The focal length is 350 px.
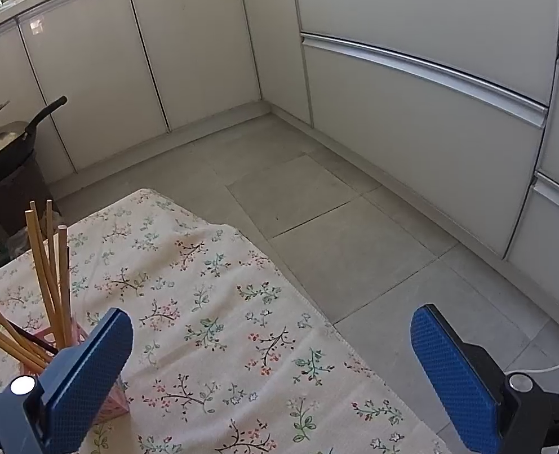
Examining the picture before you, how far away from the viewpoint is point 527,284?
1.917 ft

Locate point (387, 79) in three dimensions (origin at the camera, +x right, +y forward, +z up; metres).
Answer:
(0.241, 0.692, 0.325)

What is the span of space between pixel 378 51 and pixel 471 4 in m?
0.283

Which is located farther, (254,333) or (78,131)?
(78,131)

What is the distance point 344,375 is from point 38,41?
50.14 inches

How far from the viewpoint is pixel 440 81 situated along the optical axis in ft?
1.841

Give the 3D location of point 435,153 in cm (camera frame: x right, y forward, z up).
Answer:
(33.1, 67.3, 15.3)

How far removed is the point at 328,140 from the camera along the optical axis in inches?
44.27

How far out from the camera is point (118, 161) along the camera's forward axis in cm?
125.0

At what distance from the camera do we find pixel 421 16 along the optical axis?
51.8 centimetres

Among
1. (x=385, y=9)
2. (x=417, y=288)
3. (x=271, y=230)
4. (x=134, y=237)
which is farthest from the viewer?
(x=271, y=230)

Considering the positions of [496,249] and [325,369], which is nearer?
[325,369]

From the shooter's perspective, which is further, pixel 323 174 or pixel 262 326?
pixel 323 174

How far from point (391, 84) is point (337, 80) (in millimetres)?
212

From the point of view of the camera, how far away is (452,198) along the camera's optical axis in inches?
26.87

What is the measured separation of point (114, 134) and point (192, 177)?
14.44 inches

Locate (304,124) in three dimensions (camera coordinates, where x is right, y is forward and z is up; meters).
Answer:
(0.090, 1.224, 0.371)

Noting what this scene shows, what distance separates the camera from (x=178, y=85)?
1193 millimetres

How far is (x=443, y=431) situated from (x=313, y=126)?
95.2 centimetres

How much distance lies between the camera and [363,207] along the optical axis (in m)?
0.921

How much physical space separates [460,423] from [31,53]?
4.380 ft

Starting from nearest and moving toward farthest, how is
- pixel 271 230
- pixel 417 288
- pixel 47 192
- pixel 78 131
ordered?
pixel 417 288 < pixel 271 230 < pixel 47 192 < pixel 78 131

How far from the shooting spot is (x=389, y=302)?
0.686 metres
